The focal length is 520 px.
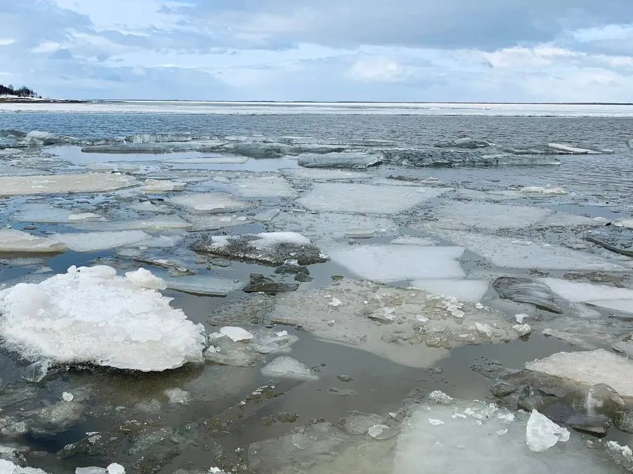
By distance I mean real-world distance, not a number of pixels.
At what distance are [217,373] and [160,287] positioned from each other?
1.26 meters

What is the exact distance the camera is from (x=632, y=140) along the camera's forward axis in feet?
59.0

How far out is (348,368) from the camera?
2736mm

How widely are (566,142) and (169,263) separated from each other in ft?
62.0

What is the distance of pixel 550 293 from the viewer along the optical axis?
3.90m

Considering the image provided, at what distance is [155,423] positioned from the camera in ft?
7.21

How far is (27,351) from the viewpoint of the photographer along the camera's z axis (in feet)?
8.80

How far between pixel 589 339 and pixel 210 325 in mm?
2263

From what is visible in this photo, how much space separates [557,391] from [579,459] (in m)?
0.51

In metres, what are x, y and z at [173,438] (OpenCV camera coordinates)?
(-0.59, 0.84, 2.11)

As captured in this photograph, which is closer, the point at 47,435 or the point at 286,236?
the point at 47,435

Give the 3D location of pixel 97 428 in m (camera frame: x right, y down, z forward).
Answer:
(-0.93, 0.81, 2.14)

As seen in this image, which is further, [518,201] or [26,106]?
[26,106]

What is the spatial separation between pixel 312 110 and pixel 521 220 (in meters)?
61.8

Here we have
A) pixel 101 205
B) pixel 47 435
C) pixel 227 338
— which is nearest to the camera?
pixel 47 435

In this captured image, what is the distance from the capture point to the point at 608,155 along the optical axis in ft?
49.4

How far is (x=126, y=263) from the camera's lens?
169 inches

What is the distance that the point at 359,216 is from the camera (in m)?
6.27

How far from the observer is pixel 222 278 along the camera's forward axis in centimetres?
401

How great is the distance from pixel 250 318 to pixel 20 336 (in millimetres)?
1335

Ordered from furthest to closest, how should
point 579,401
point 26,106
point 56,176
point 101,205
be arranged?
1. point 26,106
2. point 56,176
3. point 101,205
4. point 579,401

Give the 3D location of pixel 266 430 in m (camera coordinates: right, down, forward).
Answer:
(-0.21, 0.83, 2.20)

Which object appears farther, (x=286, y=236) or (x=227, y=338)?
(x=286, y=236)
